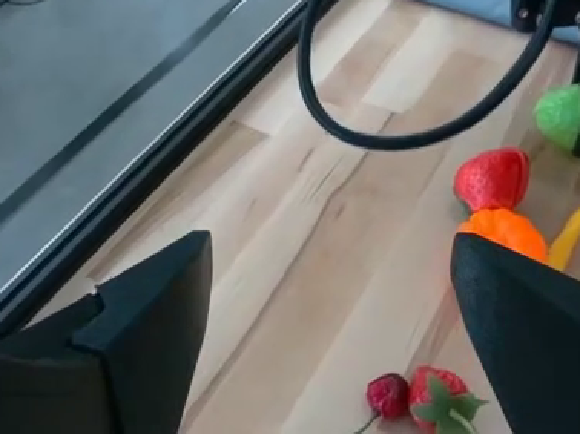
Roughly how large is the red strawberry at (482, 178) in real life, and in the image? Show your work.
Actual size ≈ 4.4 cm
Edges: (454, 180), (527, 177)
Size in pixels = √((527 - 454)² + (180 - 177)²) = 73 px
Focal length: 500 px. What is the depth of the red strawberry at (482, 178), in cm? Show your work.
Depth = focal length × actual size / size in pixels = 500 × 4.4 / 73 = 30.1 cm
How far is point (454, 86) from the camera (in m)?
0.424
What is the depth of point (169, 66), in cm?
190.4
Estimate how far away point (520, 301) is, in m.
0.080
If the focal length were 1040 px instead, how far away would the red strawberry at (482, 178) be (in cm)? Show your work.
Depth = focal length × actual size / size in pixels = 1040 × 4.4 / 73 = 62.7 cm
